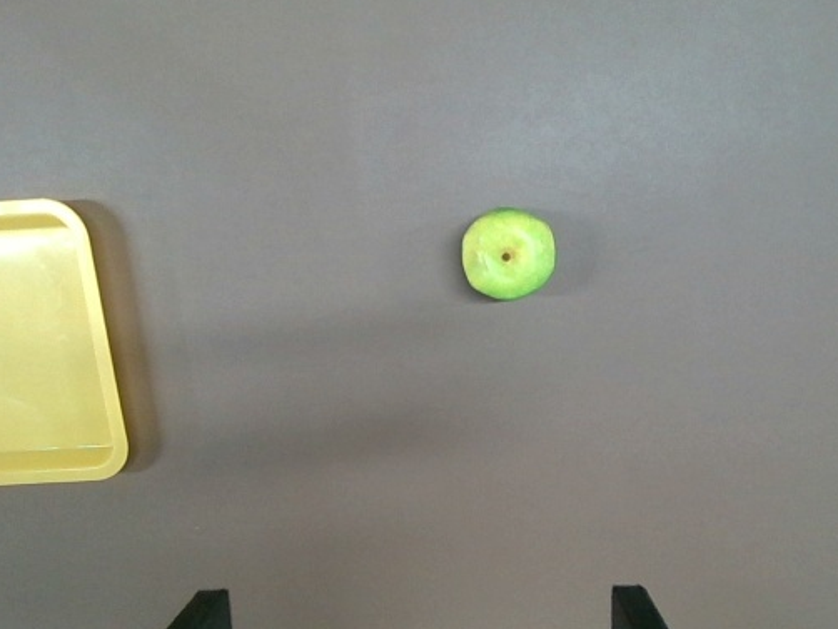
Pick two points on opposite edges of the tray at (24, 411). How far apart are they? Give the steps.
Physical size ≈ 26.1 cm
Edge pixels: (13, 202), (28, 482)
Size in pixels = √((28 − 13)² + (482 − 202)²) = 280 px
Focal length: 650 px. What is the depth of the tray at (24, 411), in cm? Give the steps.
Distance from the camera = focal length × physical size ÷ size in pixels = 650 × 26.1 ÷ 280 = 60.6 cm
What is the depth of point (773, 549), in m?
0.639
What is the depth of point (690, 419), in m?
0.611
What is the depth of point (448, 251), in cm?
58.2
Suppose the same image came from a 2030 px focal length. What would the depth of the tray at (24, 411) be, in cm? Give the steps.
Distance from the camera = focal length × physical size ÷ size in pixels = 2030 × 26.1 ÷ 280 = 189.2 cm
